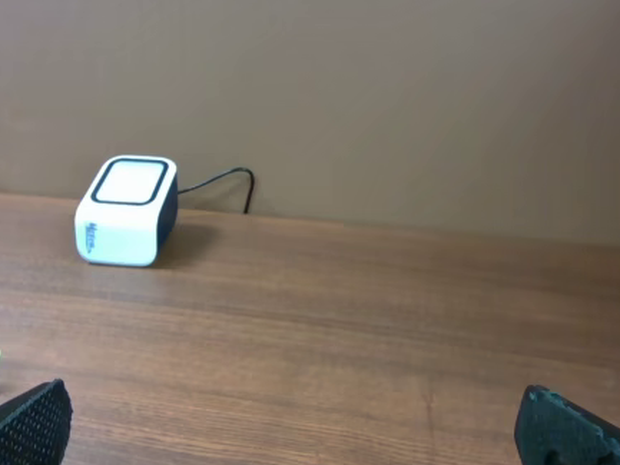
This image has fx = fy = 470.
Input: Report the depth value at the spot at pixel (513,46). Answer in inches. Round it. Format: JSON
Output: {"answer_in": 21}
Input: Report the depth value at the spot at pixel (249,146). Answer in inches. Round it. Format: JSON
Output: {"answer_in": 24}
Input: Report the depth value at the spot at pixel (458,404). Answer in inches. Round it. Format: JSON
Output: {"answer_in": 14}
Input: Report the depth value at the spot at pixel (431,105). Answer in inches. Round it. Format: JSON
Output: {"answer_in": 22}
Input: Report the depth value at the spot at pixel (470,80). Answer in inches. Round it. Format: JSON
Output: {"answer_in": 21}
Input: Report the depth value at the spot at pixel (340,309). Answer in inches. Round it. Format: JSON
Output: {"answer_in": 17}
